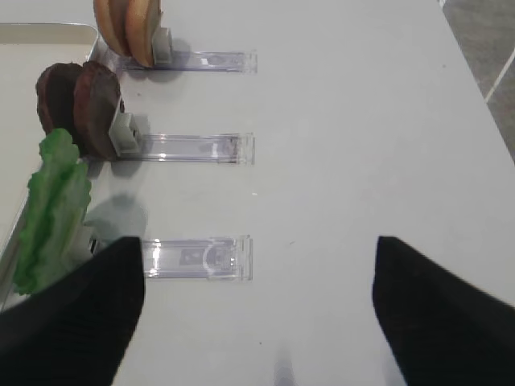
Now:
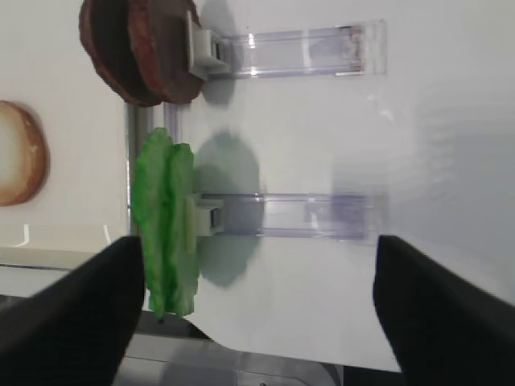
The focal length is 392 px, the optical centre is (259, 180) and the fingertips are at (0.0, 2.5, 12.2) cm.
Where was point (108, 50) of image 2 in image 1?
[54, 95]
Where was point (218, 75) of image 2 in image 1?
[128, 155]
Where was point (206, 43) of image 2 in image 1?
[126, 120]
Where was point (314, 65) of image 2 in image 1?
[204, 156]
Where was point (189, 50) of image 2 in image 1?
[112, 120]
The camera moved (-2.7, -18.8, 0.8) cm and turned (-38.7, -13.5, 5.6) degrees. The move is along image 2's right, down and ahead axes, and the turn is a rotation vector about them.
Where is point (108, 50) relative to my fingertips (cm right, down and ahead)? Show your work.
In image 1: (54, 95)
Lens distortion: small
Without the rotation = (54, 95) rotated by (38.7, 13.5, -5.6) degrees = (72, -232)
Shift in y = -232 - 50 = -282 px
Pixels from centre = -232 - 180 = -412 px
Depth = (focal length * move down - pixels from centre * move ahead) / shift = (392 * (-18.8) - (-412) * 0.8) / (-282) = (-7369.6 - (-329.6)) / (-282) = -7040 / (-282) = 25.0 cm
Right of the camera = (x - centre x) * depth / focal length = (108 - 259) * 25.0 / 392 = -9.6 cm
Down from the camera = (y - centre y) * depth / focal length = (50 - 180) * 25.0 / 392 = -8.3 cm
From the fingertips = (right, down, depth) - fingertips = (-9.6, -8.3, 25.0) - (0.0, 2.5, 12.2) = (-9.6, -10.8, 12.8) cm
Between the fingers? no
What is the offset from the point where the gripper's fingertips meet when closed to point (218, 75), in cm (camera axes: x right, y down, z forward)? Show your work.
In image 1: (128, 155)
Lens distortion: small
Without the rotation = (128, 155) rotated by (38.7, 13.5, -5.6) degrees = (185, -151)
Shift in y = -151 - 75 = -226 px
Pixels from centre = -151 - 180 = -331 px
Depth = (focal length * move down - pixels from centre * move ahead) / shift = (392 * (-18.8) - (-331) * 0.8) / (-226) = (-7369.6 - (-264.8)) / (-226) = -7104.8 / (-226) = 31.4 cm
Right of the camera = (x - centre x) * depth / focal length = (218 - 259) * 31.4 / 392 = -3.3 cm
Down from the camera = (y - centre y) * depth / focal length = (75 - 180) * 31.4 / 392 = -8.4 cm
From the fingertips = (right, down, depth) - fingertips = (-3.3, -8.4, 31.4) - (0.0, 2.5, 12.2) = (-3.3, -10.9, 19.2) cm
Between the fingers? no
